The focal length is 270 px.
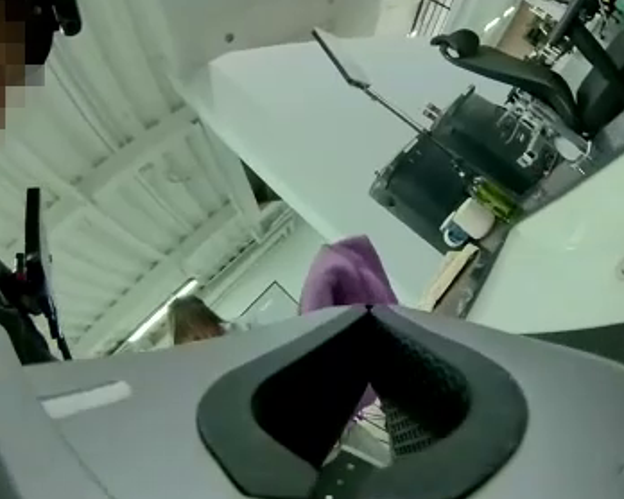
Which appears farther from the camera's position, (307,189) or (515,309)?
(307,189)

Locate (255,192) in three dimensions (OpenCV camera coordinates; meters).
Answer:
(-0.734, -0.697, 3.461)

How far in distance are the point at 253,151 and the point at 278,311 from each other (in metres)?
2.323

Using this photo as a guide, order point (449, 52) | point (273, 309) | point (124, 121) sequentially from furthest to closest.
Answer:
1. point (273, 309)
2. point (124, 121)
3. point (449, 52)

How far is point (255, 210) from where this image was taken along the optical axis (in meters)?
3.675

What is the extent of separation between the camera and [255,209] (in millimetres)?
3650

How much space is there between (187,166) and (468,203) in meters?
2.551

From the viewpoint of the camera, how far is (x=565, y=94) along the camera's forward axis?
0.589 meters

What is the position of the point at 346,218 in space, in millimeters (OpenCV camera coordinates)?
(155, -138, 1216)

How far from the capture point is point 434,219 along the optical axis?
55.24 inches

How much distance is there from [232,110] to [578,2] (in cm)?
163.2

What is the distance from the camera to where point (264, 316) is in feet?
10.784

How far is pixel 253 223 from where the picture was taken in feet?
12.837

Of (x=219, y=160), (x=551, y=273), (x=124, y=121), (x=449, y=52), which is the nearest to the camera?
(x=551, y=273)

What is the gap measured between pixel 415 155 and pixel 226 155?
1777 mm

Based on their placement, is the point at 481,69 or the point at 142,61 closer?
the point at 481,69

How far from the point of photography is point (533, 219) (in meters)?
0.445

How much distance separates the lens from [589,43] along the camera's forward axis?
14.70 inches

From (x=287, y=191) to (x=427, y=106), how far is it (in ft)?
5.727

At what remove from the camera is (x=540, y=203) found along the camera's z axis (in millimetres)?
433

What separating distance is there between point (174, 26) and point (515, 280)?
6.301ft

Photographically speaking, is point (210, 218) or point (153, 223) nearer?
point (153, 223)

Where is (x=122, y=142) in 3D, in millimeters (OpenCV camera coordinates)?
(-1455, -699, 1801)
